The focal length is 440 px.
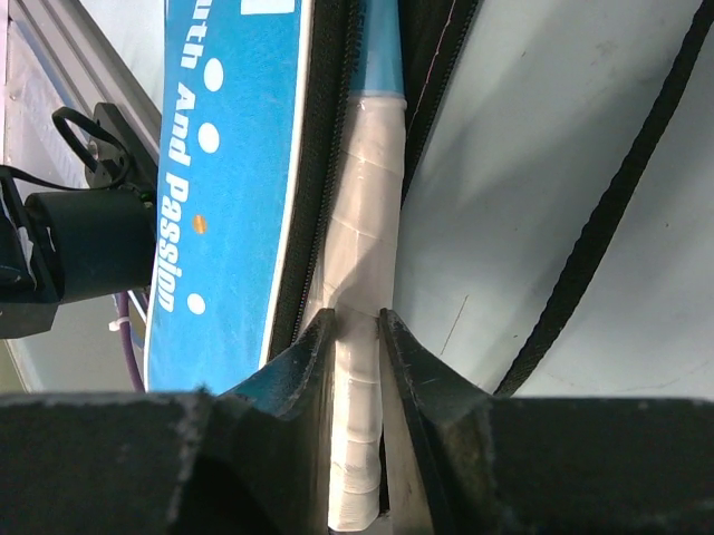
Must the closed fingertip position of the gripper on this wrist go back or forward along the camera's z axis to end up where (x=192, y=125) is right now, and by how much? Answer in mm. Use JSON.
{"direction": "forward", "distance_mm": 33}

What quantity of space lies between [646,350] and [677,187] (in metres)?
0.04

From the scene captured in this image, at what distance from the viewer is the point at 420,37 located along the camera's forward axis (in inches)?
5.40

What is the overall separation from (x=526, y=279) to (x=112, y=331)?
36.0cm

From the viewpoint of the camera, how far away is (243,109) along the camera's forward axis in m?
0.16

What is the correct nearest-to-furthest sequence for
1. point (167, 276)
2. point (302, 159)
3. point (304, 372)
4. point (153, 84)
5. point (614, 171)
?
point (304, 372)
point (614, 171)
point (302, 159)
point (167, 276)
point (153, 84)

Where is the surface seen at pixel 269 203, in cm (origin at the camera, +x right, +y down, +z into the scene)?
(-3.3, -2.4, 15.3)

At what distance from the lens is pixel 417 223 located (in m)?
0.16

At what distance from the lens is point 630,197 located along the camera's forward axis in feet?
0.37

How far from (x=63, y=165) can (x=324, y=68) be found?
0.36 metres

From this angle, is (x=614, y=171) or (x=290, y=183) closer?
(x=614, y=171)

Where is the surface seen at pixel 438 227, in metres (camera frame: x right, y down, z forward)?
(0.027, -0.015, 0.153)

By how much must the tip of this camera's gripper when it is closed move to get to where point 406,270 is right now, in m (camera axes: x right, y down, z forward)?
(0.018, -0.017, 0.015)

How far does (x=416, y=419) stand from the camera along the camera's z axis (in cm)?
6.1

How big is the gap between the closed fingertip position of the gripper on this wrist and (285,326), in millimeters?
29

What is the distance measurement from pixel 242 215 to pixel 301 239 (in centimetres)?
3.5

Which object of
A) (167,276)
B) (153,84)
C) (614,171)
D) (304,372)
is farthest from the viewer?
(153,84)

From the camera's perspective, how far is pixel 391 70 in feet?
0.43

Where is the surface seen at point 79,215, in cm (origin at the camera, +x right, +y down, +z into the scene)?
(-15.0, -2.9, 22.9)

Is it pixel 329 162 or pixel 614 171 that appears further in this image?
pixel 329 162

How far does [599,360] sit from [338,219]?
90 millimetres

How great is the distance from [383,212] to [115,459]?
11.6 centimetres

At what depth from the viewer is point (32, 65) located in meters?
0.38

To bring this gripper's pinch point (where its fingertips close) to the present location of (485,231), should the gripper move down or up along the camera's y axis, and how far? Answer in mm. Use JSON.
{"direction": "up", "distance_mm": 30}

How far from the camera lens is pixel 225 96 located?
0.540 feet

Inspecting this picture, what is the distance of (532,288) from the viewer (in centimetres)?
13.4
